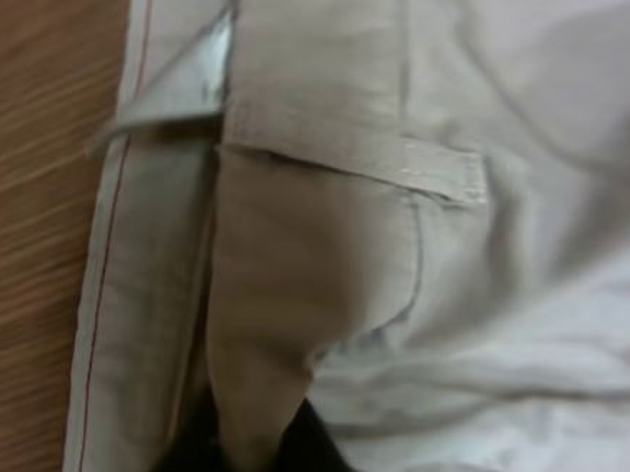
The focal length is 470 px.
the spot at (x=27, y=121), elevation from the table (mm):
0
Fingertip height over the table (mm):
66
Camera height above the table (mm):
158
